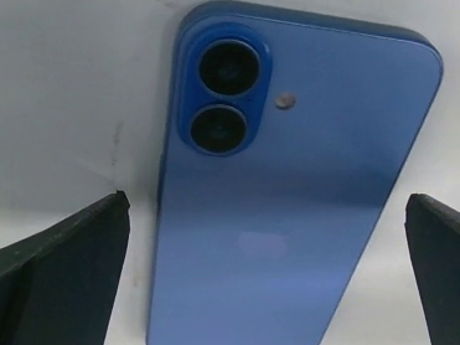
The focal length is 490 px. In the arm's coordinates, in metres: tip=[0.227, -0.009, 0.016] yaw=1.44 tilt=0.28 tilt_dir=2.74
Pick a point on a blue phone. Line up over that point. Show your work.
Blue phone: at (298, 108)
Spot straight below the gripper: (267, 203)
Gap right in the image ≈ 0.009 m
Gap up in the image ≈ 0.033 m
Image right, in the arm's axes = (cos(yaw), sin(yaw)) = (cos(1.44), sin(1.44)) = (0.130, 0.991)
Image up, in the arm's axes = (-sin(yaw), cos(yaw)) = (-0.991, 0.130)
Move = gap right × image right + gap up × image up = 0.009 × (0.130, 0.991) + 0.033 × (-0.991, 0.130) = (-0.032, 0.013) m
Target = tip + move = (0.227, -0.009) + (-0.032, 0.013) = (0.195, 0.004) m
Distance to move = √((-0.032)² + 0.013²) = 0.035 m
Lined up already (within 0.02 m)? 0.035 ≥ 0.02, so no
